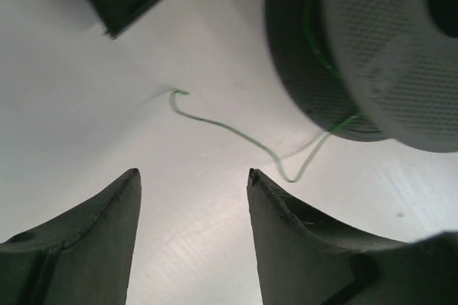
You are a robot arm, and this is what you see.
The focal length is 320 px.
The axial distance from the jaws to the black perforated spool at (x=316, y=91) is 10.1 cm.
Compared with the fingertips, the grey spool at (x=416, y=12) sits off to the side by 13.0 cm to the right.
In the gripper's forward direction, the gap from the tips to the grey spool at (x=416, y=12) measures 9.2 cm.
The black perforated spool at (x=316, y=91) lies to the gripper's right.
